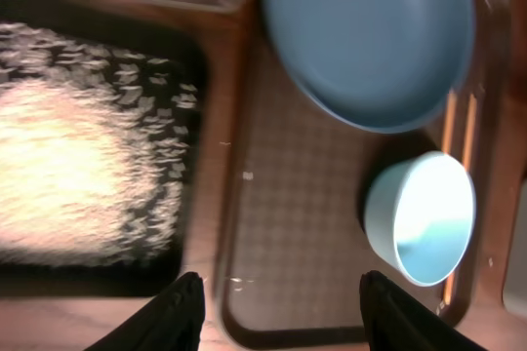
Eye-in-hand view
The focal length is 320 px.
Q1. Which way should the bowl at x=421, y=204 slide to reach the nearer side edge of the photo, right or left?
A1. right

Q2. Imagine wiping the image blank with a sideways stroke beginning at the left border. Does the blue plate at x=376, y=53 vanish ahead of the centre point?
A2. no

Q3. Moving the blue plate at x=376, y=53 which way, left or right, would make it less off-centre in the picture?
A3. left

